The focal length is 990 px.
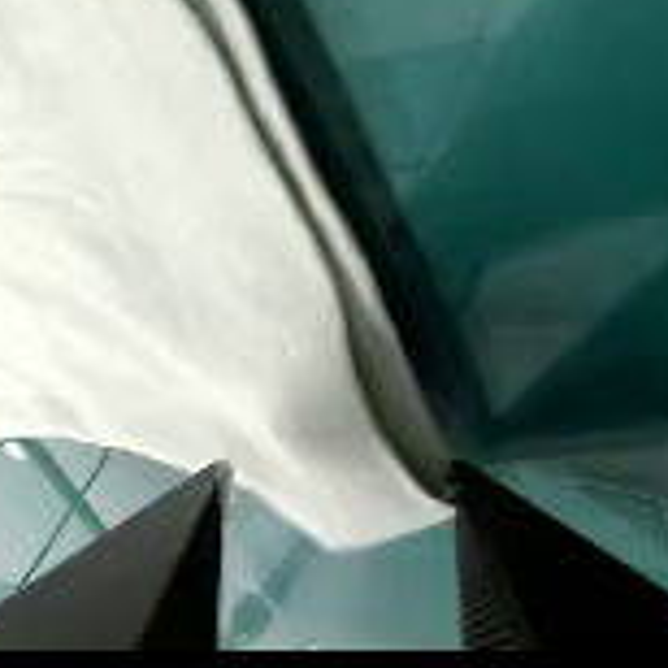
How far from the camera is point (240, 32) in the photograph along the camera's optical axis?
0.475ft

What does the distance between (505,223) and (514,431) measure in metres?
0.04

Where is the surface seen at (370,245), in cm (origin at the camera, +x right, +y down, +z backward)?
(0.6, -1.5, -16.3)

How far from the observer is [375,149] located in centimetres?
15.2

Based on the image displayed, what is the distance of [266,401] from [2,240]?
0.218 ft

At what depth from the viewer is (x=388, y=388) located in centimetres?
17.1

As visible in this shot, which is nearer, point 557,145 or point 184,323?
point 557,145

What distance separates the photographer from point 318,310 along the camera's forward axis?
168mm

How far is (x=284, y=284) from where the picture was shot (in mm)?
175

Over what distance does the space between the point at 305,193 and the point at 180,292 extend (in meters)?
0.04

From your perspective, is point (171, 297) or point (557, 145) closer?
point (557, 145)

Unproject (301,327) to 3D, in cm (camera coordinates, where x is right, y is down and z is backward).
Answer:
(-0.6, -0.1, -17.9)

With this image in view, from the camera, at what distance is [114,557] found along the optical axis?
12.6 cm

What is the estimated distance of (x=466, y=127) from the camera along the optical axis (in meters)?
0.14

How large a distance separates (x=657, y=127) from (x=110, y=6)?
83 millimetres

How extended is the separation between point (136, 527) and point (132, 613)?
0.02 meters

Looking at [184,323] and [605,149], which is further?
[184,323]

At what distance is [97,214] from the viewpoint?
0.19m

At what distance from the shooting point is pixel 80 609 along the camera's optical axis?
0.366ft

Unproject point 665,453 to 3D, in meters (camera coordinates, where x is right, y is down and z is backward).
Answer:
(0.053, 0.019, -0.163)

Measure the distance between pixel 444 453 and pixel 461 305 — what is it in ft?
0.11
